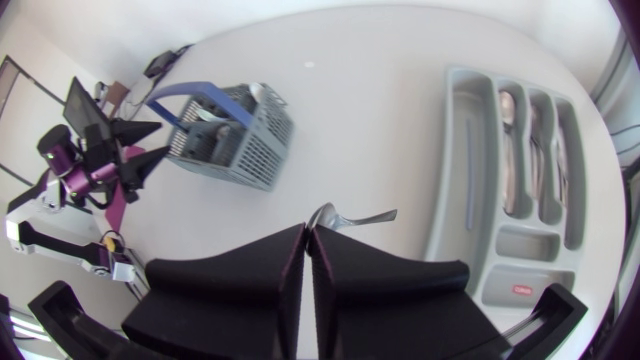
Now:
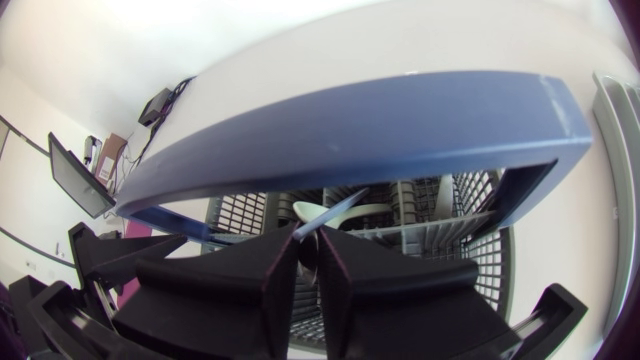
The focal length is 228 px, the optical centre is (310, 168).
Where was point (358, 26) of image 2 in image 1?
[301, 26]
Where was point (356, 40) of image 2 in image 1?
[294, 37]
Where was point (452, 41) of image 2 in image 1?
[351, 43]
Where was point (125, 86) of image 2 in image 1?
[136, 43]
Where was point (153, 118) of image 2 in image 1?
[156, 72]
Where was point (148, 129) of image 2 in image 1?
[151, 81]
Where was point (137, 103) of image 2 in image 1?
[144, 58]
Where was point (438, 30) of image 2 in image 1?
[347, 34]
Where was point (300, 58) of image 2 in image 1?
[259, 45]
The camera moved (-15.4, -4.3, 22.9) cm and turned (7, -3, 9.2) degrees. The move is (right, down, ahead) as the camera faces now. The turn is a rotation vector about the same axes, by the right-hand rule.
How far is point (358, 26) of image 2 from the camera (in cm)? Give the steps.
In image 1: (301, 26)
Lens distortion: too large to triangulate
Depth ≈ 39.7 cm
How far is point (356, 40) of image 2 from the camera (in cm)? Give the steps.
In image 1: (294, 37)
Lens distortion: too large to triangulate
Depth ≈ 38.0 cm
